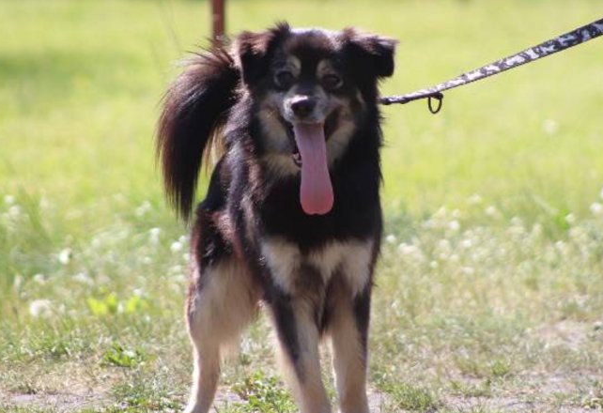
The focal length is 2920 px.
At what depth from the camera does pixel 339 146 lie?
1025cm

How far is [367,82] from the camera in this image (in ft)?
33.9

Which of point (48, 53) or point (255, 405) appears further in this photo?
point (48, 53)

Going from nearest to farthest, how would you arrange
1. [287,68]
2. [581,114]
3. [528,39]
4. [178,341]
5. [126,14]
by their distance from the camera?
[287,68], [178,341], [581,114], [528,39], [126,14]

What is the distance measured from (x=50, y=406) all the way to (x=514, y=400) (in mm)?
1857

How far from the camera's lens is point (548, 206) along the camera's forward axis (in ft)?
53.9

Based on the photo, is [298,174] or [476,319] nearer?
[298,174]

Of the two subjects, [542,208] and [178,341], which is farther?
[542,208]

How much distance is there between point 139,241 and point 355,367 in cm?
565

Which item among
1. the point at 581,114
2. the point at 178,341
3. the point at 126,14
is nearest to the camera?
the point at 178,341

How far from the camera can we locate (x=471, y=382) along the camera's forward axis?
12103mm

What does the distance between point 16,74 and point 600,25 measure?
18217 mm

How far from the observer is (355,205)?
10.1 meters

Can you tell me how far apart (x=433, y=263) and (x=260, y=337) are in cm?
199

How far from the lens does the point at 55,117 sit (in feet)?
80.9

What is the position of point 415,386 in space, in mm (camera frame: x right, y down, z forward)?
(464, 731, 11886)

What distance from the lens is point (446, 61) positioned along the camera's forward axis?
93.5ft

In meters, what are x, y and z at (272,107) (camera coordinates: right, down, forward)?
(-0.10, -0.35, 10.19)

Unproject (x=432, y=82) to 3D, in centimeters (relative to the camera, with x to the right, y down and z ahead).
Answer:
(118, -112, 2639)

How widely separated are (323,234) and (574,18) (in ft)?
78.9

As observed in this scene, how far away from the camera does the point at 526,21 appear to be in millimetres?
33969

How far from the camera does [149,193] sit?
1776 centimetres

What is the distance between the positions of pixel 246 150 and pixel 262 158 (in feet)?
0.49
